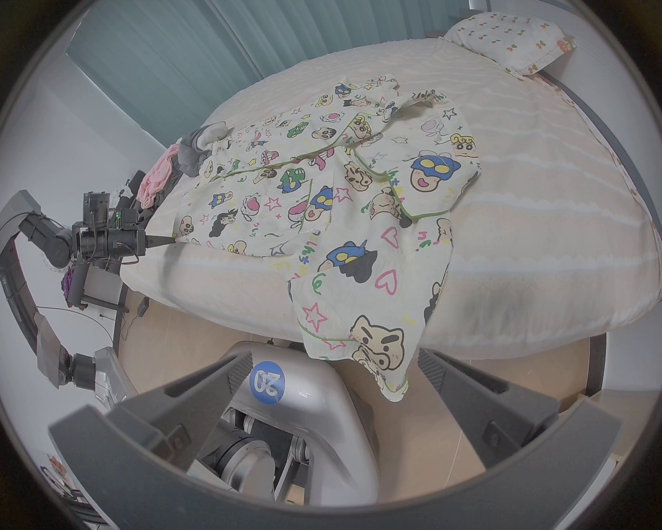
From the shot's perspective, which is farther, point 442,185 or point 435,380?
point 442,185

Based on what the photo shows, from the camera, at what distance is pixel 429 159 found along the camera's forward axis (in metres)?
0.163

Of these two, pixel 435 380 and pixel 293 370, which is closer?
pixel 435 380

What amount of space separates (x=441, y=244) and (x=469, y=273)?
0.130 ft

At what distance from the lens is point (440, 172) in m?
0.158

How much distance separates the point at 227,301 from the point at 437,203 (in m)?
0.294

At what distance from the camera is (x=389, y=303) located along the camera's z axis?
0.145 metres

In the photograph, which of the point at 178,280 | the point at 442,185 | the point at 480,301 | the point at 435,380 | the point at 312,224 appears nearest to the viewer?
the point at 435,380

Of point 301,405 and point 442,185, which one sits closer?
point 442,185

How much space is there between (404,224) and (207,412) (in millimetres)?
203

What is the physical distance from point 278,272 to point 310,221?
0.071m

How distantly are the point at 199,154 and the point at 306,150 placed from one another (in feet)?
1.530

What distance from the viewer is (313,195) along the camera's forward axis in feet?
0.740

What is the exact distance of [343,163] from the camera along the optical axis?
22.3 centimetres

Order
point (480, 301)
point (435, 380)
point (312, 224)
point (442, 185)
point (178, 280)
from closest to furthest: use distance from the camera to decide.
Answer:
point (435, 380), point (480, 301), point (442, 185), point (312, 224), point (178, 280)

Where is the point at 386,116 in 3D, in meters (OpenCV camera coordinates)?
(0.089, -0.234, 0.223)

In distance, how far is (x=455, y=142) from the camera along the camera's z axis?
0.581 feet

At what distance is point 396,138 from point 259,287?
288 millimetres

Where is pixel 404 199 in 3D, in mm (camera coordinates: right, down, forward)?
(77, -68, 170)

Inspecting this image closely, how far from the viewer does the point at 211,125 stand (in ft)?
1.429

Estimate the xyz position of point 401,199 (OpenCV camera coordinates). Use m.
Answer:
(0.073, -0.068, 0.171)

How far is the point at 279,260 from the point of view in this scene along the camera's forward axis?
198mm

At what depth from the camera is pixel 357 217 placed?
0.610 ft
